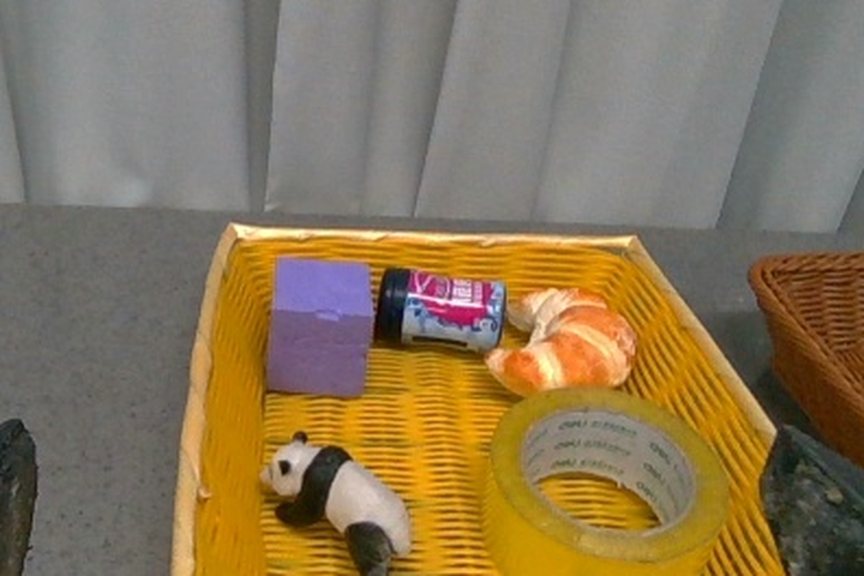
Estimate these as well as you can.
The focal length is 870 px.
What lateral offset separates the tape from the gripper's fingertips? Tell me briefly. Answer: For the tape: 4.6 inches to the right.
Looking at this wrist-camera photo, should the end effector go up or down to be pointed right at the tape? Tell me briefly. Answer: Down, as the camera sees it.
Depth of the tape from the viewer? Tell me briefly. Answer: Looks like 14.8 inches.
